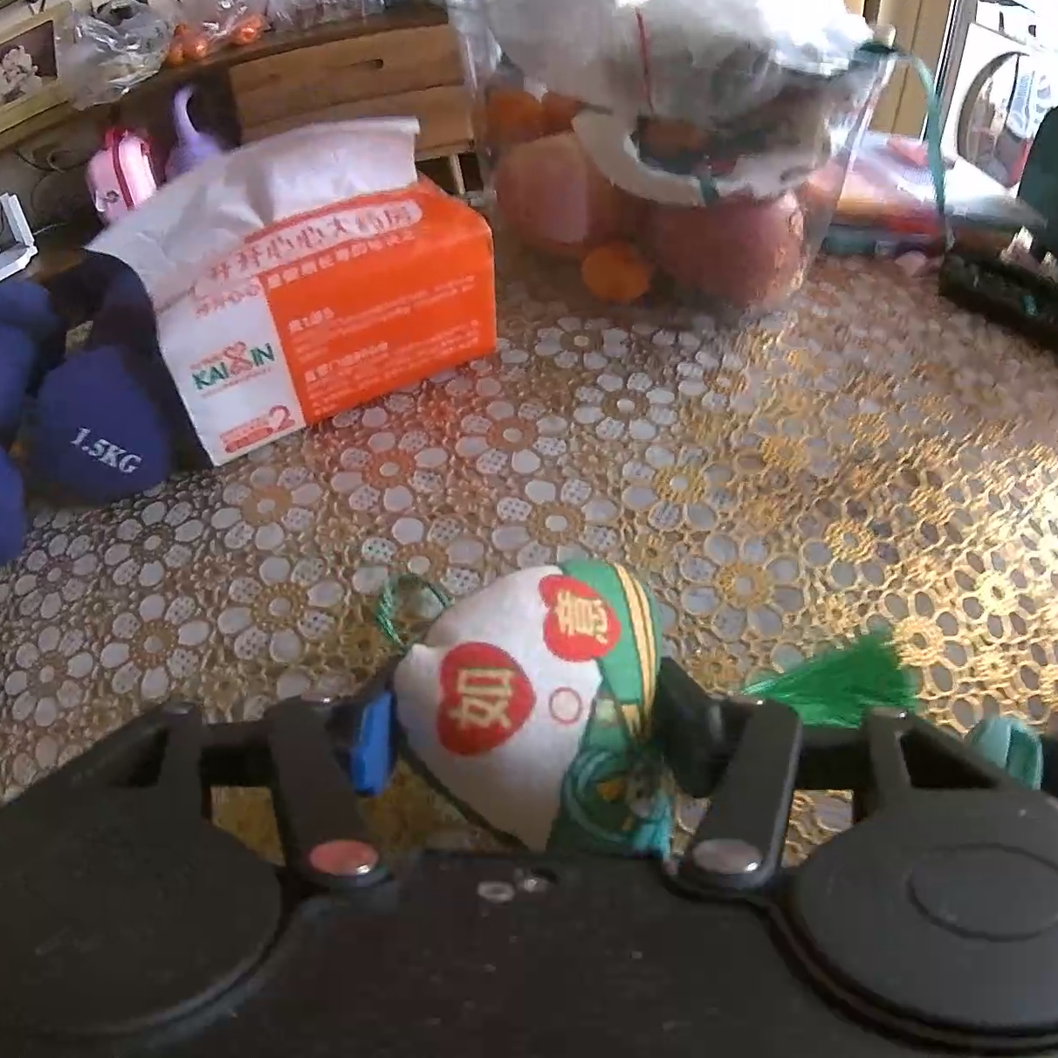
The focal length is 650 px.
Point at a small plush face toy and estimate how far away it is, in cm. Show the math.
Pixel: (525, 697)
Endpoints: (397, 719), (651, 704)
Size in the image = √((651 − 397)² + (719 − 704)²) = 254 px
Real size ≈ 4.9 cm
Depth = focal length × real size / size in the image = 650 × 4.9 / 254 = 12.5 cm
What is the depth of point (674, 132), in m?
0.246
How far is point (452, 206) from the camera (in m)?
0.234
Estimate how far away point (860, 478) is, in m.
0.240
